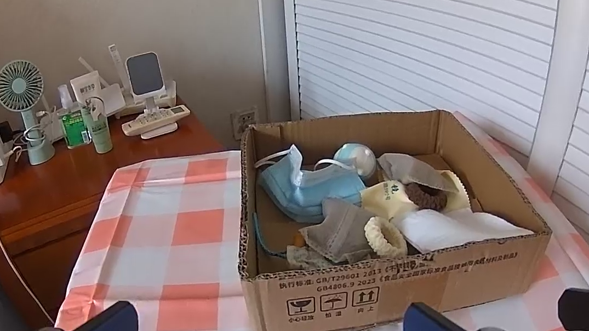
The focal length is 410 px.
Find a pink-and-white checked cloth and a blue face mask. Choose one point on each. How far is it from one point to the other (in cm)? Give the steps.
Pink-and-white checked cloth: at (161, 247), depth ~ 42.7 cm
Blue face mask: at (298, 193), depth ~ 39.0 cm
Offset across the image ~ 15.4 cm
Depth offset = 42.7 - 39.0 = 3.7 cm
Total distance = sqrt(offset across the image**2 + depth offset**2) = sqrt(15.4**2 + 3.7**2) = 15.8 cm
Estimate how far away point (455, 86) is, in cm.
61.3
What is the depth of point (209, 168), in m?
0.542
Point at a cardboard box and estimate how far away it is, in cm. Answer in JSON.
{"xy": [289, 304], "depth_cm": 29.2}
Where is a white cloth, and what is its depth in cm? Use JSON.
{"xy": [429, 229], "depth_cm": 34.6}
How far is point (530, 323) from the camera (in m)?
0.298
